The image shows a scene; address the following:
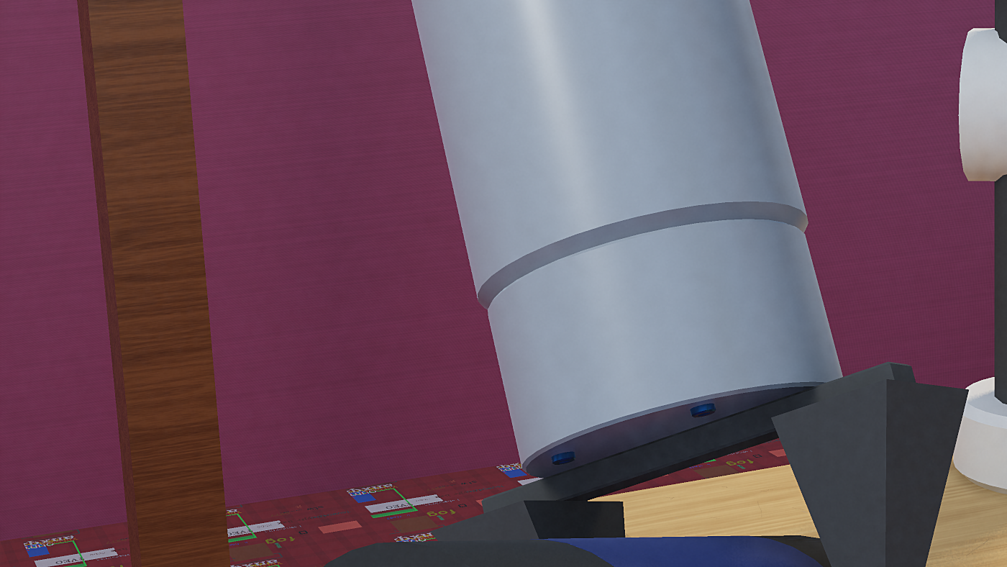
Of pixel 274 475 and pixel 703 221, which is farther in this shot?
pixel 274 475

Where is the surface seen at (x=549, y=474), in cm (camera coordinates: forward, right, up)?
(44.6, 1.0, -4.1)

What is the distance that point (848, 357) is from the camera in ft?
12.126

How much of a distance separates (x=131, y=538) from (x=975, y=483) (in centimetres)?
171.8

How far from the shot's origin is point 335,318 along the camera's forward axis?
11.088ft

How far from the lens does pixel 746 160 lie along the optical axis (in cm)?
42.1

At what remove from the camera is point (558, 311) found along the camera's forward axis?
0.415 metres

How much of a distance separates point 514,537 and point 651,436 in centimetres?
3.6

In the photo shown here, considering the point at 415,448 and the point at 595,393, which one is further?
the point at 415,448

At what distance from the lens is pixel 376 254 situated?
3381mm

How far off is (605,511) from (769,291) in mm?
73

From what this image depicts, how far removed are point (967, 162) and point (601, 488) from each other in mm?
488

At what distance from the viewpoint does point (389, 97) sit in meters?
3.337

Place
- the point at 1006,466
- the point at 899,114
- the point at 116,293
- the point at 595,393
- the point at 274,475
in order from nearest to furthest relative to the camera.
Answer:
the point at 595,393
the point at 1006,466
the point at 116,293
the point at 274,475
the point at 899,114

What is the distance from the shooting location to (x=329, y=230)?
3348 mm

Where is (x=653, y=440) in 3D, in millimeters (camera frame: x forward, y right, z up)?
(433, 31, -33)

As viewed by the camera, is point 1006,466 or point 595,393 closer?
point 595,393

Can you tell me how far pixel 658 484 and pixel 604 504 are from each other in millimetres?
2942

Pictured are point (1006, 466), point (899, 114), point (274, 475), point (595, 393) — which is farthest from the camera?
point (899, 114)

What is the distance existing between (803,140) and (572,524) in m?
3.194

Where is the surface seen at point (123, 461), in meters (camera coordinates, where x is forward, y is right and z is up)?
(2.471, -0.452, -0.211)

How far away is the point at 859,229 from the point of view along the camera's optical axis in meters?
3.653

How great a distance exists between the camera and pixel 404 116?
3351 millimetres
